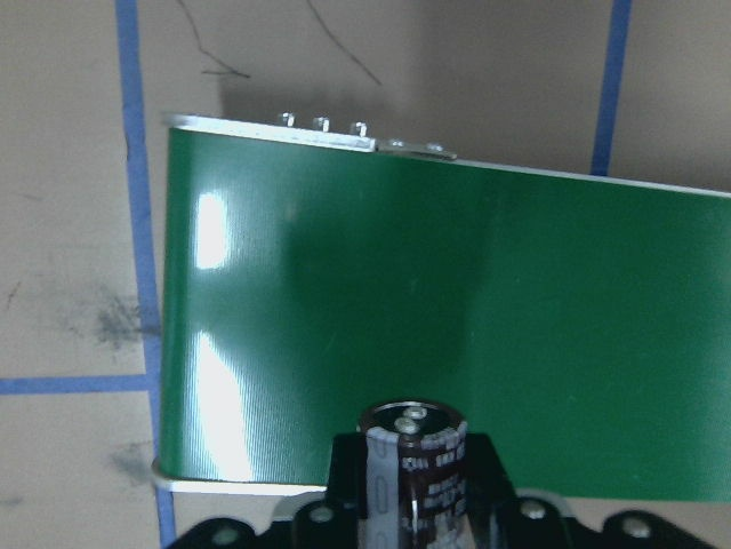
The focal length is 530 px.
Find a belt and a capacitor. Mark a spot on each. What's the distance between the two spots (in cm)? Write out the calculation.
Belt: pixel (457, 287), depth ≈ 22.4 cm
Capacitor: pixel (414, 463), depth ≈ 13.6 cm
Gap across the image ≈ 5.0 cm
Depth gap = 22.4 − 13.6 = 8.8 cm
Straight-line distance = √(gap across the image² + depth gap²) = √(5.0² + 8.8²) = 10.1 cm
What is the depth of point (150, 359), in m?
0.296
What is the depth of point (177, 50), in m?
0.255
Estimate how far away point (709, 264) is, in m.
0.233
